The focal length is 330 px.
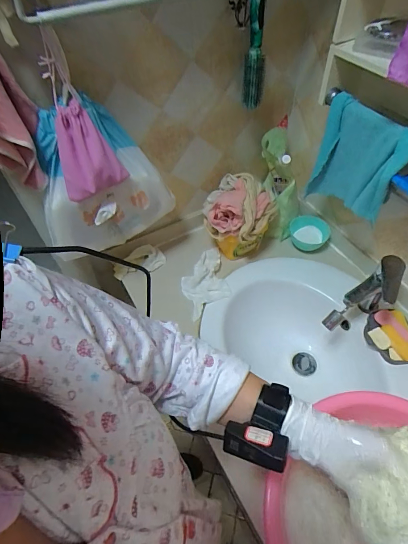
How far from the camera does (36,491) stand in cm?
20.2

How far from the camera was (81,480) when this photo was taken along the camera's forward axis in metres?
0.220

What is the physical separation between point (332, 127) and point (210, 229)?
329 millimetres

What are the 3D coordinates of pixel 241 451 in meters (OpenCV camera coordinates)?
(0.040, 0.194, 0.360)

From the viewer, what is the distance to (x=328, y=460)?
1.194 feet

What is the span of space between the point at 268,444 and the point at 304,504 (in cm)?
25.4

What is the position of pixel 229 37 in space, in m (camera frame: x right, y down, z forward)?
(0.048, -0.442, 0.627)

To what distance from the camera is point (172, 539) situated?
0.266 meters

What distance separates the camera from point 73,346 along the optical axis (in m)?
0.273

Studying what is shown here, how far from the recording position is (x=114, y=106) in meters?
0.620

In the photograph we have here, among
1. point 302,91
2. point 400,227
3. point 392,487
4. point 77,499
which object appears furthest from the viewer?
point 302,91

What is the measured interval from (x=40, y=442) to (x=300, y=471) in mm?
467

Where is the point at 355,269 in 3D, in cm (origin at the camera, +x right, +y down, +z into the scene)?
(38.7, -0.7, 84.8)

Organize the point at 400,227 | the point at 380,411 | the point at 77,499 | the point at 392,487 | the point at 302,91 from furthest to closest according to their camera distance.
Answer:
the point at 302,91
the point at 400,227
the point at 380,411
the point at 392,487
the point at 77,499

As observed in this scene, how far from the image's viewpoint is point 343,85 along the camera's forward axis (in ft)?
2.037

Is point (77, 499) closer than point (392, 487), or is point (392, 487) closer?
point (77, 499)

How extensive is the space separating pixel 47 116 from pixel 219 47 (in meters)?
0.356

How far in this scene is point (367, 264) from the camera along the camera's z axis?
823 millimetres

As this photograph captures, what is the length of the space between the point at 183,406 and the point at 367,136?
0.527 meters

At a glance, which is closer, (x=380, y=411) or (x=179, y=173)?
(x=380, y=411)

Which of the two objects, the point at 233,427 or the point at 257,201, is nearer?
the point at 233,427

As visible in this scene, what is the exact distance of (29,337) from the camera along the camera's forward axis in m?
0.249

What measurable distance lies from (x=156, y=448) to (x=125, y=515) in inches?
2.31
